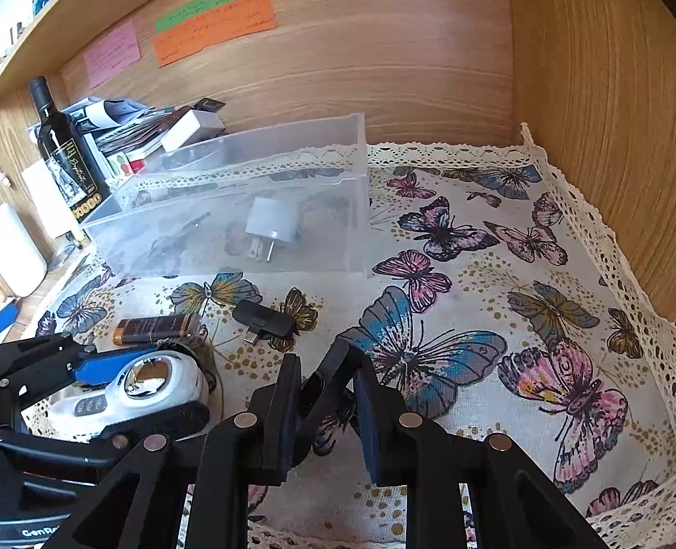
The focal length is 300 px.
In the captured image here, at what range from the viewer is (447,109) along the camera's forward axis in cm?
34.6

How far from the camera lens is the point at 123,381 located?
0.387 feet

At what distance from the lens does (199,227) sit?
19.2cm

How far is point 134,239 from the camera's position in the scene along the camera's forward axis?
7.94 inches

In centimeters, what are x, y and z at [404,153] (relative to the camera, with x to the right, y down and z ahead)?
(8.1, -14.6, 32.9)

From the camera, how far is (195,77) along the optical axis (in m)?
0.35

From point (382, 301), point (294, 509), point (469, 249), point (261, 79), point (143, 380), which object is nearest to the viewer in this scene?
point (294, 509)

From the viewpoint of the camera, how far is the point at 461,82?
31.5 centimetres

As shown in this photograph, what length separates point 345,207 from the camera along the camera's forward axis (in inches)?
6.77

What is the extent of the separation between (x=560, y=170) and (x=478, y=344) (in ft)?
0.68

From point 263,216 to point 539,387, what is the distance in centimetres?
18.7

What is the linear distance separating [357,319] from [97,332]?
224 mm

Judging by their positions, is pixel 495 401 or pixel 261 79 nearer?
pixel 495 401

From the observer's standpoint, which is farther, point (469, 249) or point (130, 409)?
point (469, 249)

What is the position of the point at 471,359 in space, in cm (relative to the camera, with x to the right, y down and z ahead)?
(6.7, 4.2, 13.3)

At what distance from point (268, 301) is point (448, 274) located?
0.13 metres

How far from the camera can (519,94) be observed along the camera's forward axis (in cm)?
28.1
